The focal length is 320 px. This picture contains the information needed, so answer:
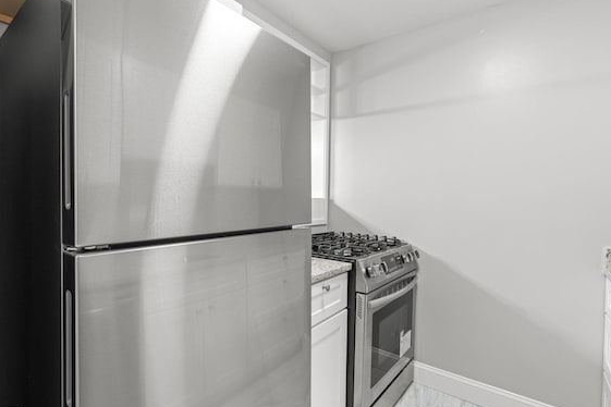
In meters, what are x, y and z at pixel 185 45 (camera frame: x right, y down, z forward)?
(-0.29, -0.38, 0.77)

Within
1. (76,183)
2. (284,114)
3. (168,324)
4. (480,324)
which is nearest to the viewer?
(76,183)

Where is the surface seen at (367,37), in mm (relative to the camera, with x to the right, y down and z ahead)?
(484, -1306, 2555)

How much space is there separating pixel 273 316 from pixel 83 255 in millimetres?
614

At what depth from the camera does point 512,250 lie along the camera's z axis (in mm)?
2069

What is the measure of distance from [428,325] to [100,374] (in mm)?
2211

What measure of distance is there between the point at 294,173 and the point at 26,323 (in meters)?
0.89

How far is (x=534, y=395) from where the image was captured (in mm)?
2012

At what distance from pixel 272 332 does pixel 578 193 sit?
1.89m

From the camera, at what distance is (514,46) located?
2038 millimetres

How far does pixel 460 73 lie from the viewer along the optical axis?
7.33ft

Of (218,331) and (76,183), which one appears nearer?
(76,183)

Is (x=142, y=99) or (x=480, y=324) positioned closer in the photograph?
(x=142, y=99)

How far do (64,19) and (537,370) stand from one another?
269cm

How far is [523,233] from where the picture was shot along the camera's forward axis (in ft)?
6.68

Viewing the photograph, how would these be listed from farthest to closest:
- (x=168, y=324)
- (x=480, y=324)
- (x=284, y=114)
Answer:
1. (x=480, y=324)
2. (x=284, y=114)
3. (x=168, y=324)

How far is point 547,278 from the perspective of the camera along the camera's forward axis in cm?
197

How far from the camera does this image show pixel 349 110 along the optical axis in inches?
109

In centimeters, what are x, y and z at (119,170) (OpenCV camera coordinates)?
(-39, -7, 66)

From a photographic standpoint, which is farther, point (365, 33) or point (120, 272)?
point (365, 33)

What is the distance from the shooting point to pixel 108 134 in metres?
0.65

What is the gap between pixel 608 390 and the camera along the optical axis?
66.0 inches

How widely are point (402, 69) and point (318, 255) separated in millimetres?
1575
